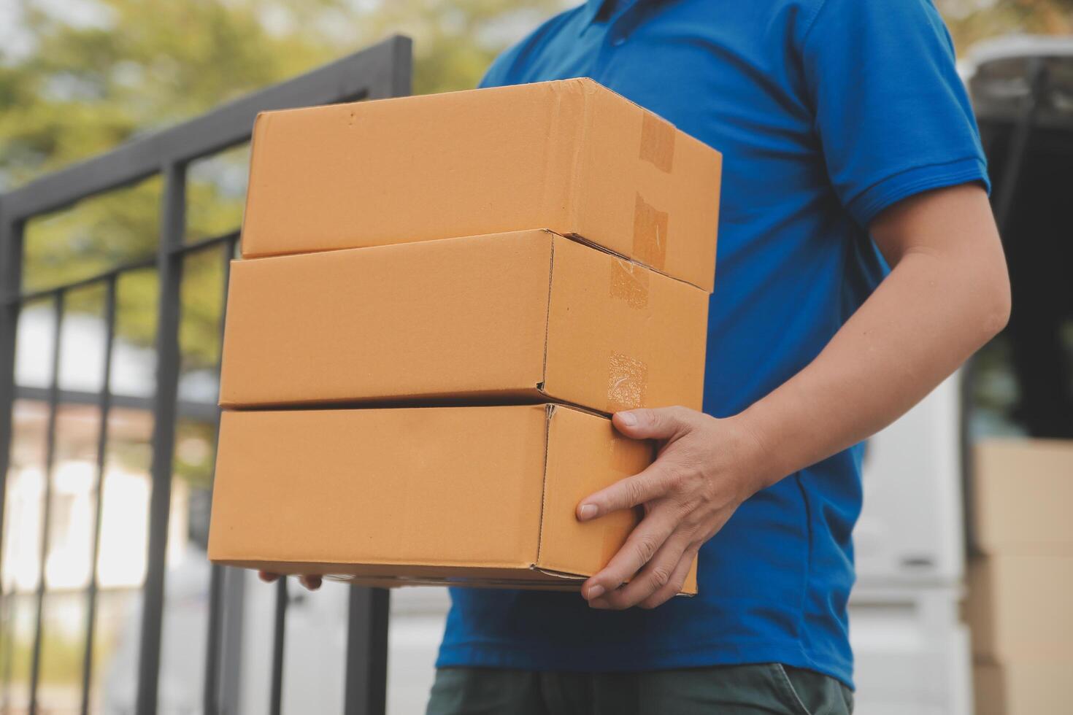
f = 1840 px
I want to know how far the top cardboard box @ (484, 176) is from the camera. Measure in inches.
47.6 inches
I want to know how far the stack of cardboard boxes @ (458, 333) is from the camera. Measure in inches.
46.4 inches
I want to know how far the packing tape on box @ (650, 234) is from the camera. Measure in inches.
48.8 inches
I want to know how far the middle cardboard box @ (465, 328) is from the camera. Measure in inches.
46.3 inches
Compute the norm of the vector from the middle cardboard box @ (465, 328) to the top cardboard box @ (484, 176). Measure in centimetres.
10.7 centimetres
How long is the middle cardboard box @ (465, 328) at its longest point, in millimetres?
313 millimetres
